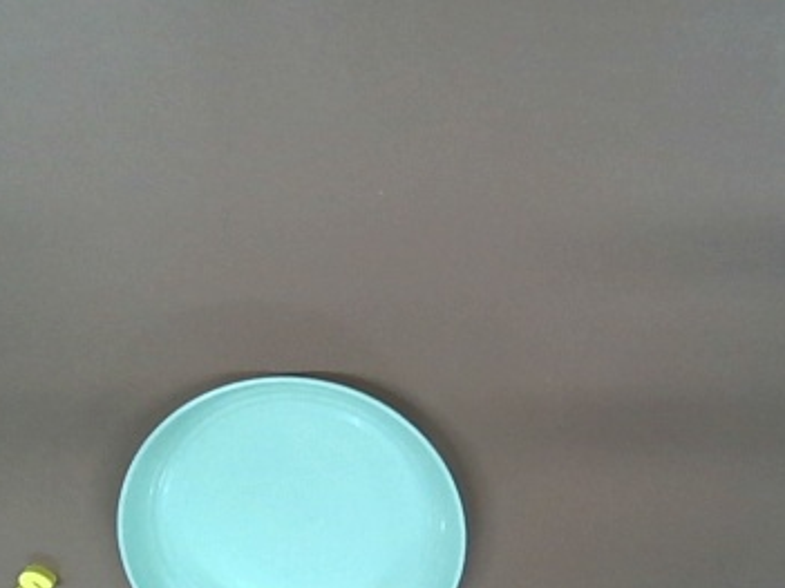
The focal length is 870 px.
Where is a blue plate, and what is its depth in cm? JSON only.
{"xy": [296, 535], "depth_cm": 51.5}
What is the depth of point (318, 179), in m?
0.444
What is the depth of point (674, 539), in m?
0.520
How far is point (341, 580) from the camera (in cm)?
52.5
